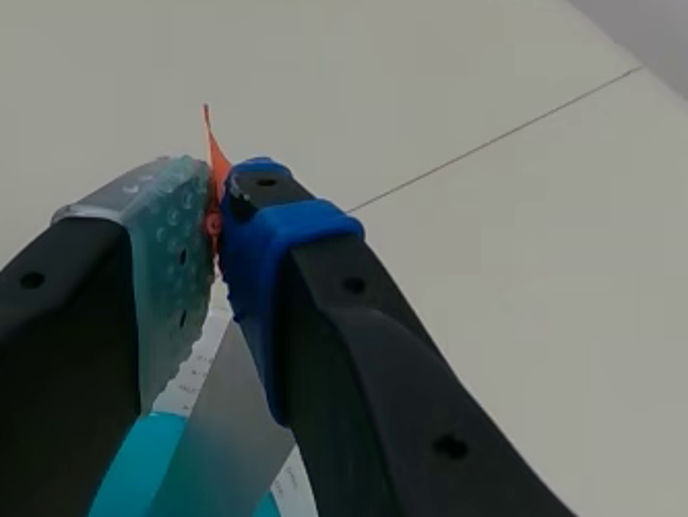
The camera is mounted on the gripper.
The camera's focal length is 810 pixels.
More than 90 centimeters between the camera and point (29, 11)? No
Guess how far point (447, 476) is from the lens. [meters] 0.066 meters
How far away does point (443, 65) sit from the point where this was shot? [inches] 17.2 inches
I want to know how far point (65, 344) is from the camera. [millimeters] 86 millimeters
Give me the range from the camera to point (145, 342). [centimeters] 10.8 centimeters
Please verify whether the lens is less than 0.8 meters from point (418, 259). Yes
